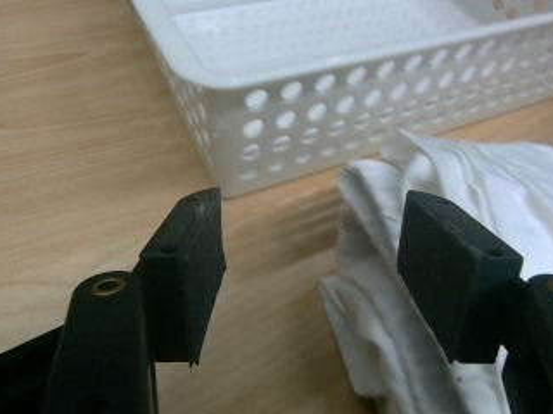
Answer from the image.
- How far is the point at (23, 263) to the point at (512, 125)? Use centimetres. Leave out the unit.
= 29.8
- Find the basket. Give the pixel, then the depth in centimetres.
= (362, 95), 16.5 cm
